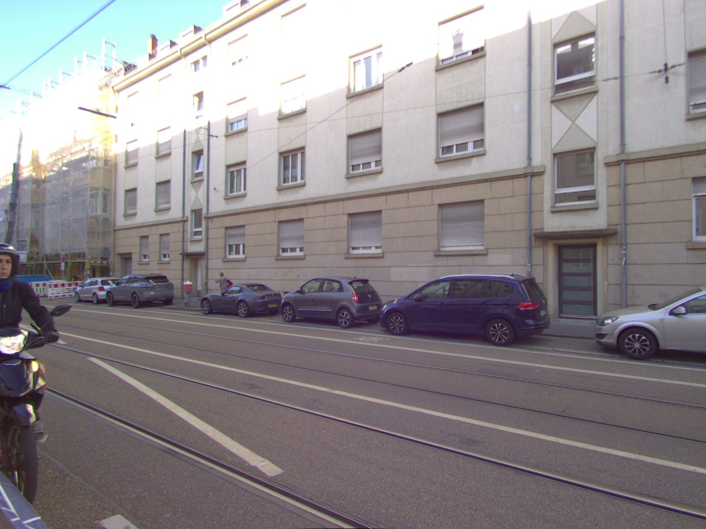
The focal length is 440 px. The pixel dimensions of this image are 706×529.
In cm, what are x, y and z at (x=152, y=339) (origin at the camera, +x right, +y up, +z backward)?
(-473, -172, -1031)

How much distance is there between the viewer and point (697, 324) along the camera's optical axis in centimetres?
822

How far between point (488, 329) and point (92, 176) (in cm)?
3142

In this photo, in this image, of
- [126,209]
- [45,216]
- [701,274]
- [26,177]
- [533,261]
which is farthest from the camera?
[26,177]

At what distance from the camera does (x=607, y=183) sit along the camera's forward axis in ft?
41.3

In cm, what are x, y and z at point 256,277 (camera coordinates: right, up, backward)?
(-472, -62, -2150)

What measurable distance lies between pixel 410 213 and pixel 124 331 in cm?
1014

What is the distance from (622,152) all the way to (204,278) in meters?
20.0

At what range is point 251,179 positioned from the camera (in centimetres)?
2199

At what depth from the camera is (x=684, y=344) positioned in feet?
27.5

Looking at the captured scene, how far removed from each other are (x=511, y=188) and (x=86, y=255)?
3254 centimetres

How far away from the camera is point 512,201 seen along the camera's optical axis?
14.2m

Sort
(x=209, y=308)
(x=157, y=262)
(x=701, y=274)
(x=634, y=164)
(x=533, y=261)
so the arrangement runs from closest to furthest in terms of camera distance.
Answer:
(x=701, y=274) → (x=634, y=164) → (x=533, y=261) → (x=209, y=308) → (x=157, y=262)

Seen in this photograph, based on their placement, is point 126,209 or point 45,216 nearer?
point 126,209

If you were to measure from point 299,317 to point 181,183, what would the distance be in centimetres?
1536

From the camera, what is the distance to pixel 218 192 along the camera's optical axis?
23724mm

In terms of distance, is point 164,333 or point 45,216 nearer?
point 164,333

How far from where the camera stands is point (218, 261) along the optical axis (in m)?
23.5

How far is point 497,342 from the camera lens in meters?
10.4

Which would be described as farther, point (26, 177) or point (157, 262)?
point (26, 177)

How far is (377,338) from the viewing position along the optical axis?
36.7 ft

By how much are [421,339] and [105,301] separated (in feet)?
61.7

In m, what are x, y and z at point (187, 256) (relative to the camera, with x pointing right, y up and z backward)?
(-9.43, 0.45, -24.86)
